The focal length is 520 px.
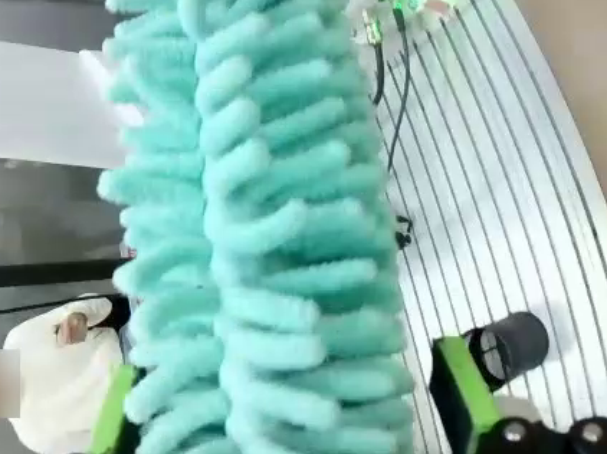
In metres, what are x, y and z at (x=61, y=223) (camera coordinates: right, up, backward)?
(-1.362, 0.011, -2.701)

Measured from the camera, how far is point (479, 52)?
0.653 metres

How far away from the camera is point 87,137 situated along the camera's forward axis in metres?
0.687

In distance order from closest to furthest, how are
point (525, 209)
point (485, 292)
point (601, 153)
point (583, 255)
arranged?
1. point (601, 153)
2. point (583, 255)
3. point (525, 209)
4. point (485, 292)

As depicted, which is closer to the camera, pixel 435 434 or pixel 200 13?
pixel 200 13

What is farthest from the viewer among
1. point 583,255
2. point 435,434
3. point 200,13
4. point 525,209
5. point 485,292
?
point 435,434

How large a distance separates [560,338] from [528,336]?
44mm

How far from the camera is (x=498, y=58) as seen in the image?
2.071 feet

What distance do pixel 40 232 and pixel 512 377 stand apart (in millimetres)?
2678

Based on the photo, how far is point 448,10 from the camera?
0.675 meters

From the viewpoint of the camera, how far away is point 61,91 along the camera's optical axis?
2.610ft

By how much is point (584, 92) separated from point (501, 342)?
304 millimetres

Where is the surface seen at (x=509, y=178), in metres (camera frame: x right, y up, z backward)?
(0.268, 0.060, -0.633)

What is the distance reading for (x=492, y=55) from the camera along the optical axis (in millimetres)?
637

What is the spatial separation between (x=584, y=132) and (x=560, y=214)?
0.190m

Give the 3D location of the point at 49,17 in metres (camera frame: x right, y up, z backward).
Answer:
(-1.705, 1.405, -3.001)

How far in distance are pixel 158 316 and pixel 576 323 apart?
0.574 m

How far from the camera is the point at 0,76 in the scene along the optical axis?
0.757 metres

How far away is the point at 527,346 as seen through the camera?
57.6 cm

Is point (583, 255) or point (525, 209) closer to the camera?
point (583, 255)

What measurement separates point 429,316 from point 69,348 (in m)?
1.316

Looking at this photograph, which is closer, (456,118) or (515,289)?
(515,289)

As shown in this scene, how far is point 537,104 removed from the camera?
1.945ft
